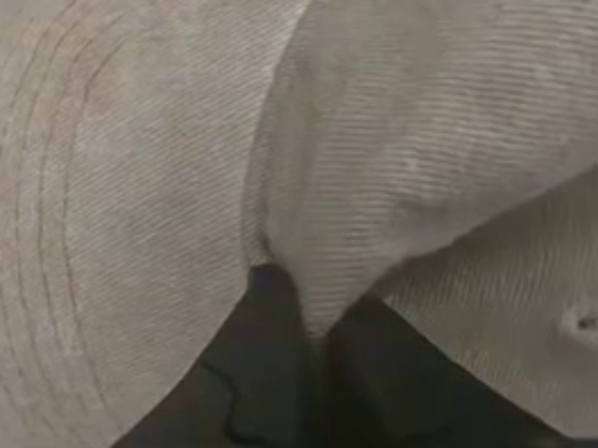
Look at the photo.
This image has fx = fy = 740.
Please verify whether the lens is less than 4 centimetres from pixel (211, 358).
no

From where the camera stands, is pixel (309, 297) or pixel (540, 431) closer?
pixel (540, 431)

Depth to pixel (329, 444), please.
8.7 centimetres

